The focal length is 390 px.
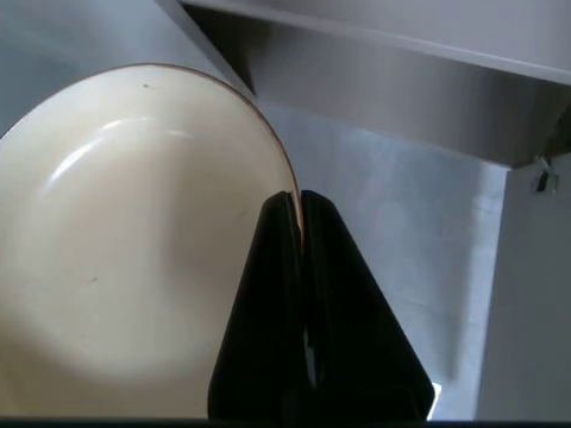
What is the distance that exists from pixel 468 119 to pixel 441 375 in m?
0.429

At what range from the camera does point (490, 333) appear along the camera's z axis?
547 mm

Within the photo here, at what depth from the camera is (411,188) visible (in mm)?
695

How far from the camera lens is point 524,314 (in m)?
0.458

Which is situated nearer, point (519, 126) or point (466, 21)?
point (466, 21)

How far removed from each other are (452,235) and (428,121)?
0.214 meters

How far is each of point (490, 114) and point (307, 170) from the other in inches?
12.07

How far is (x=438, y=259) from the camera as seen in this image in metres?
0.687

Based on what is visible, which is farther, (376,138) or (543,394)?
(376,138)

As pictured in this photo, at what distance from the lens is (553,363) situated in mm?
381

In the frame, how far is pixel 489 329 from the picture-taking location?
549mm

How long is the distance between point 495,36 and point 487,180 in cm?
43.1

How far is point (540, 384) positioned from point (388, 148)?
42.7 cm

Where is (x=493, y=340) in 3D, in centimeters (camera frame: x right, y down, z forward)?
(27.9, 17.1, 53.5)

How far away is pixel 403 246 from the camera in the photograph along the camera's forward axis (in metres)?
0.698

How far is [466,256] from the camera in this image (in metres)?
0.677

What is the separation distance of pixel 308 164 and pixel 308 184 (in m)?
0.038

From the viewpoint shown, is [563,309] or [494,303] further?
[494,303]

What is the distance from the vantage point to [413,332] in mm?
696

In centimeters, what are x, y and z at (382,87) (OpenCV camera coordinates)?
(14.6, -19.3, 59.7)

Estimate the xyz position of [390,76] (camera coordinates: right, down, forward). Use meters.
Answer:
(0.159, -0.209, 0.598)
